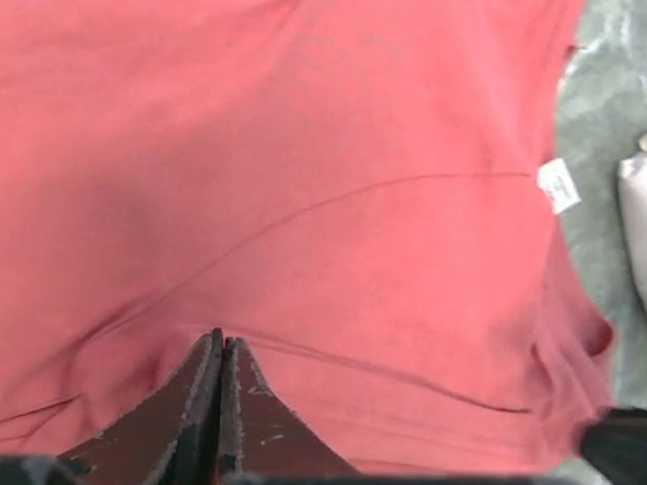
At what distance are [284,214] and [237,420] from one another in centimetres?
15.8

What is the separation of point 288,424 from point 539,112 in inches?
10.65

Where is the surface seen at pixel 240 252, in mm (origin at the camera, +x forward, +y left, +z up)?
(242, 32, -4)

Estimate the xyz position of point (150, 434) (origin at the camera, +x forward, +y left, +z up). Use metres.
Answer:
(0.085, 0.024, -0.026)

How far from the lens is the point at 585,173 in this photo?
0.36 metres

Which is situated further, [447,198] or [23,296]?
[447,198]

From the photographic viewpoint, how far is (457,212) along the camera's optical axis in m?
0.28

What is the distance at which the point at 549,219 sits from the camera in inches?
12.05

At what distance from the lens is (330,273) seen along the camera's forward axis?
0.26m

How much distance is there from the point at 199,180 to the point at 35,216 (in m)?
0.06

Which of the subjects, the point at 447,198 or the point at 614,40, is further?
the point at 614,40

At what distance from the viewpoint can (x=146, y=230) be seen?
221mm

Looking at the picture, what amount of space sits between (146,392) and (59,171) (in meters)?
0.08

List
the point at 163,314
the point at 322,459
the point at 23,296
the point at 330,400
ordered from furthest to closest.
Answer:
1. the point at 330,400
2. the point at 163,314
3. the point at 23,296
4. the point at 322,459

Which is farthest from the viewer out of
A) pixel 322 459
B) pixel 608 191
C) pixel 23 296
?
pixel 608 191

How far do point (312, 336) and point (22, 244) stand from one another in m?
0.12

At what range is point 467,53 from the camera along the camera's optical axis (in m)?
0.28

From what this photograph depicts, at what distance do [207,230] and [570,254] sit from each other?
21.2cm

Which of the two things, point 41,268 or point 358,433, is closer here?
point 41,268

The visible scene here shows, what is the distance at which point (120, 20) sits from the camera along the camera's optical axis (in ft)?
0.71

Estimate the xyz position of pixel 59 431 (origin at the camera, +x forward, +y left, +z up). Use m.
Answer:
(0.199, 0.086, -0.062)

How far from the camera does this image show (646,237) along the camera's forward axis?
37.2 centimetres

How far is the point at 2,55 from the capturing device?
19.4cm
